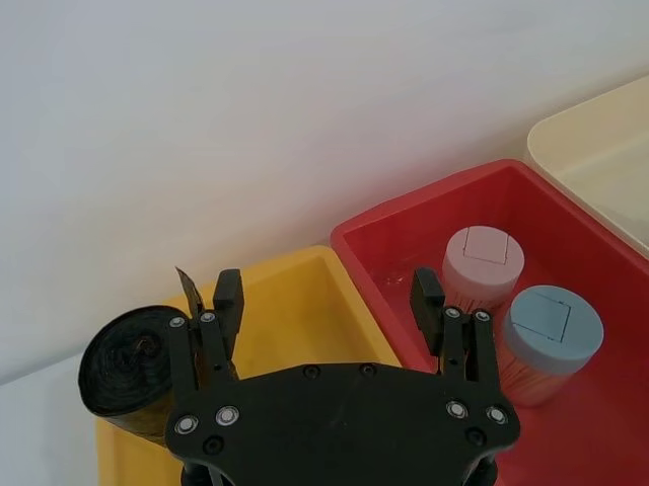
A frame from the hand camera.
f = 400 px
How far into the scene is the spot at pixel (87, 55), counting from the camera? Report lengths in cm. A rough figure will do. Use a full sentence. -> The spot at pixel (87, 55) has a depth from the camera of 19 cm.
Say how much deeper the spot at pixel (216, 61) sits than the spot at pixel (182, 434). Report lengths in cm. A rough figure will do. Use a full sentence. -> The camera's distance to the spot at pixel (216, 61) is greater than its distance to the spot at pixel (182, 434) by 12 cm.
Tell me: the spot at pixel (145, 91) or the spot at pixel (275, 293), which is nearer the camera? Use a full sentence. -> From the camera's viewpoint, the closer of the spot at pixel (145, 91) and the spot at pixel (275, 293) is the spot at pixel (145, 91).
